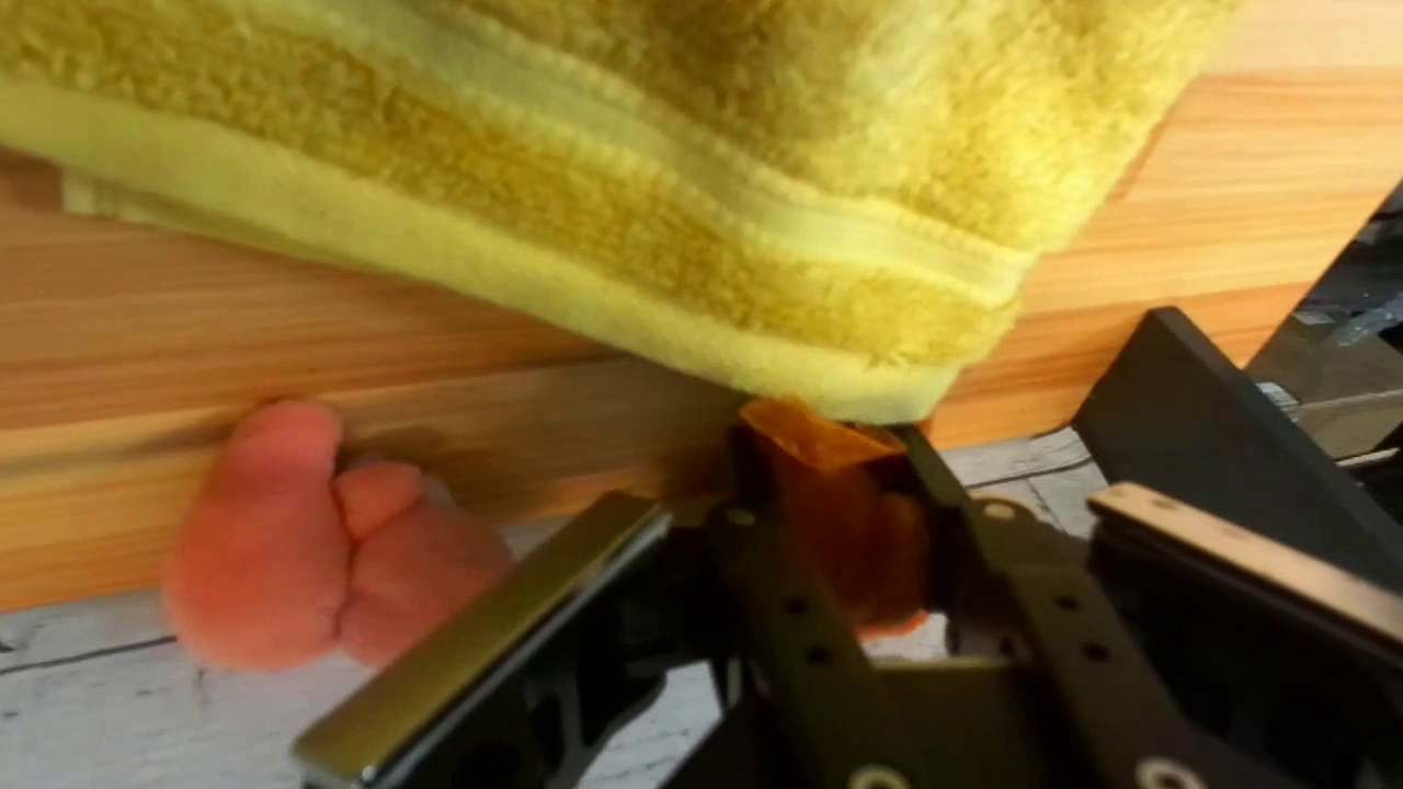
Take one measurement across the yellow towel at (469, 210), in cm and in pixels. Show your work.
Actual size ~ 14.8 cm
Opposite edges: (71, 210), (1094, 210)
Size in pixels = 1094 - 71 = 1023 px
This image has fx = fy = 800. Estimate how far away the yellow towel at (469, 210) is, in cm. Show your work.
Depth = focal length * actual size / size in pixels = 800 * 14.8 / 1023 = 11.6 cm
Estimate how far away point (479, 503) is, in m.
0.174
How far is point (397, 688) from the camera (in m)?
0.090
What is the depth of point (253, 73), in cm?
9.4
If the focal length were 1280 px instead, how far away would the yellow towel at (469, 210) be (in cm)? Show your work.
Depth = focal length * actual size / size in pixels = 1280 * 14.8 / 1023 = 18.5 cm
